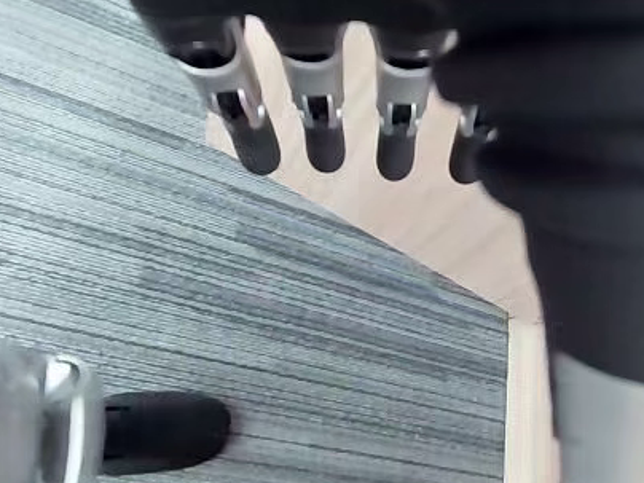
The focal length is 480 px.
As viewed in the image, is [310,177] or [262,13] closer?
[262,13]

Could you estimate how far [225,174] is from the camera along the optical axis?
0.559 meters

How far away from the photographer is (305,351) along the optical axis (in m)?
0.509

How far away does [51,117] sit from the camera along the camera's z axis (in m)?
0.536

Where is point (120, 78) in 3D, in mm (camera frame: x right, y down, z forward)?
(-215, -176, 571)

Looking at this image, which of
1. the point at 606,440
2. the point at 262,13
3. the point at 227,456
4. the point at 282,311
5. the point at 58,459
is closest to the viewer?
the point at 606,440

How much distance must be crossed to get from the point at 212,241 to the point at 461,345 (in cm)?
30.8

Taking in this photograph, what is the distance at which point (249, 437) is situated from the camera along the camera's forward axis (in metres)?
0.467

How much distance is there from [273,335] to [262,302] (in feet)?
0.121

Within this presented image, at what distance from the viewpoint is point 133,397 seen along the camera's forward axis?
44.3 centimetres

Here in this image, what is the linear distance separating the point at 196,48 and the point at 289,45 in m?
0.020

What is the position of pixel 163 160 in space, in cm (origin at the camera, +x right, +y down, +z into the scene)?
(-16.5, -8.6, 54.7)

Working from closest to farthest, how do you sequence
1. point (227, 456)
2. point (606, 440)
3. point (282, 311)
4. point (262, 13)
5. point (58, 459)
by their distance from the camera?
point (606, 440) < point (262, 13) < point (58, 459) < point (227, 456) < point (282, 311)

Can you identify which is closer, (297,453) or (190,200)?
(297,453)

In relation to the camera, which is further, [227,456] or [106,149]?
[106,149]

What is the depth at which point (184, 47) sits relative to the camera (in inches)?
4.39

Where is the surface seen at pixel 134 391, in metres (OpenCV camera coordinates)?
(-0.165, 0.135, 0.458)

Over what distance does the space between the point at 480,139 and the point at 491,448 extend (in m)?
0.519

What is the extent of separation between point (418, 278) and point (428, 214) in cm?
15.2

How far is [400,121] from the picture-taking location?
5.43 inches

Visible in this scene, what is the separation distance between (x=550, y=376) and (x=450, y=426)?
0.515 meters

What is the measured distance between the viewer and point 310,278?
1.771 ft

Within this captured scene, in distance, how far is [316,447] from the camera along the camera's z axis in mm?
478
